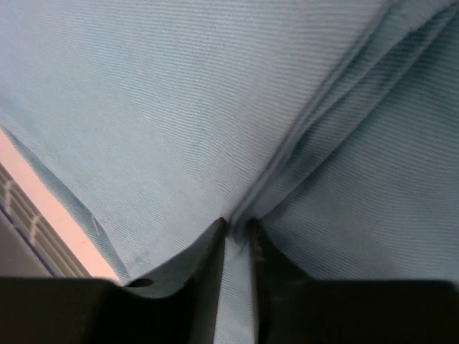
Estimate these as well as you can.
In the approach direction, what's the distance between the fingertips and the cloth seen at (338, 121)? Still 0.7 cm.
I need to line up with the cloth seen at (338, 121). How far sideways? It's 3.7 cm to the right.
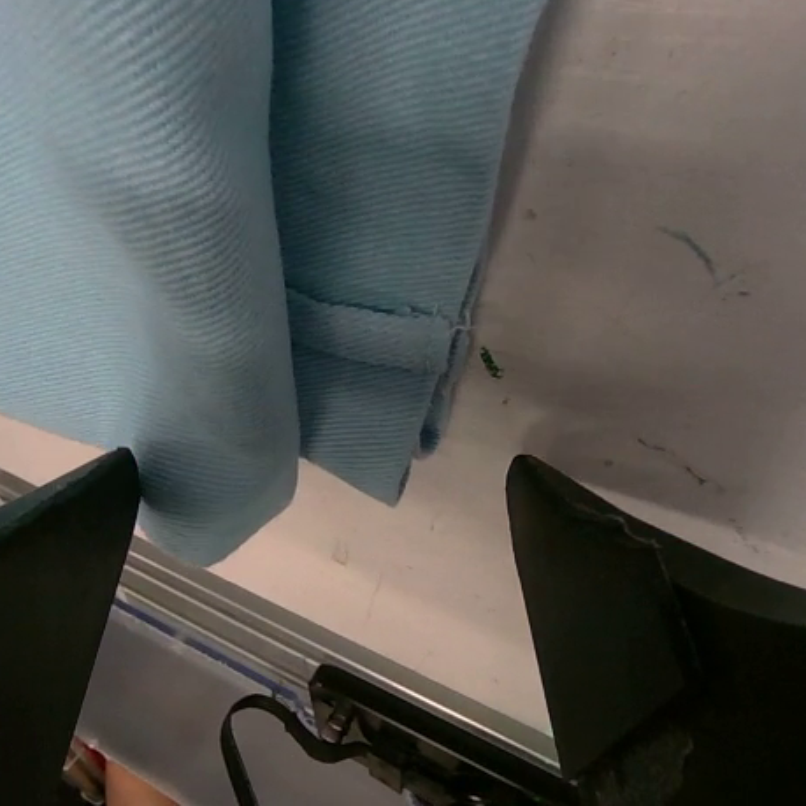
In the approach direction, what's the distance between the fingertips and the blue cloth seen at (122, 99)? Still 0.9 cm.
I need to line up with the blue cloth seen at (122, 99). How far sideways? It's 2.5 cm to the left.
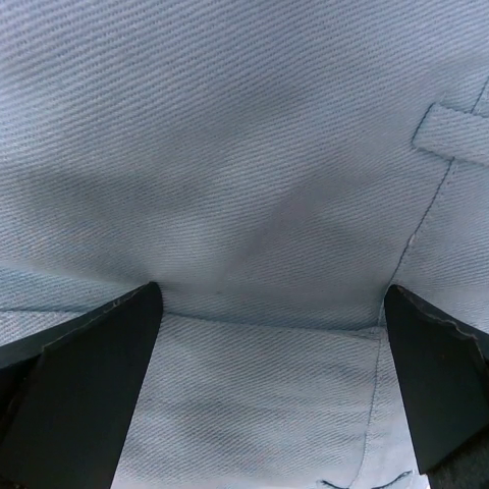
In the approach direction, what's the distance between the fingertips and the cloth seen at (218, 150)? Still 1.5 cm.
I need to line up with the cloth seen at (218, 150). How far sideways? It's 1.5 cm to the left.
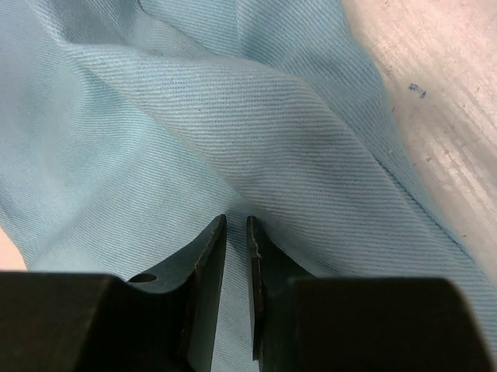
In the approach direction, what's the distance between the fingertips and the blue cloth seen at (156, 116)? Still 2.7 cm.
I need to line up with the blue cloth seen at (156, 116). How far sideways? It's 3.4 cm to the left.
